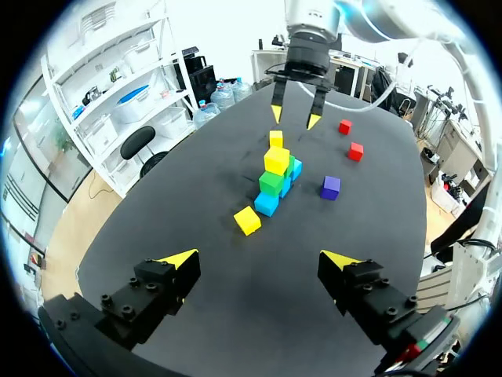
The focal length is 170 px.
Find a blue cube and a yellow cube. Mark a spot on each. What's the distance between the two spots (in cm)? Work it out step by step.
Blue cube: at (265, 203), depth ≈ 26.4 cm
Yellow cube: at (248, 220), depth ≈ 25.1 cm
Offset in the image plane ≈ 3.6 cm
Depth offset = 26.4 - 25.1 = 1.3 cm
Distance = √(offset in the image plane² + depth offset²) = √(3.6² + 1.3²) = 3.8 cm
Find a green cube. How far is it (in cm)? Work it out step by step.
Position in the image: (271, 182)
Opposite edges: (267, 193), (273, 174)
Apparent size = √((273 - 267)² + (193 - 174)²) = 20 px
Actual size ≈ 3.2 cm
Distance from the camera = focal length · actual size / apparent size = 170 · 3.2 / 20 = 27.2 cm
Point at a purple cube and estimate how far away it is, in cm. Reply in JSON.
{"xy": [330, 190], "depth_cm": 27.2}
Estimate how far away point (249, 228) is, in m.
0.250
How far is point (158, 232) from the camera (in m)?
0.278
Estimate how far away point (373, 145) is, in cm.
37.5
